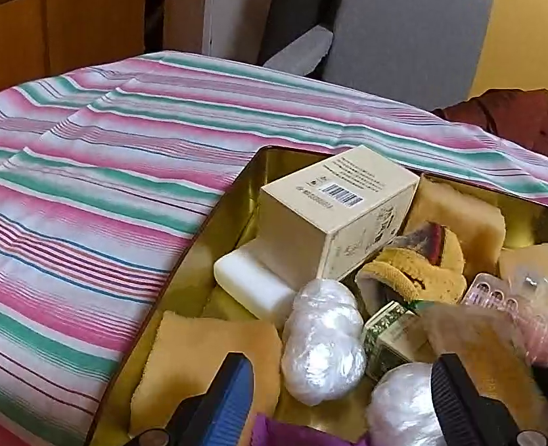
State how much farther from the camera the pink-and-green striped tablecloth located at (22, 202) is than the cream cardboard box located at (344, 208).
0.100 meters
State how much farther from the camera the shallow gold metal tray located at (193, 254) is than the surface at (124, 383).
0.064 meters
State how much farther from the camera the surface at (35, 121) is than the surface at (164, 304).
0.253 meters
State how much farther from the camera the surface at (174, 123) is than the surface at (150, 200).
0.115 meters
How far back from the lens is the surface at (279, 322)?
0.212 meters
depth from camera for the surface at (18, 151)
0.377 meters
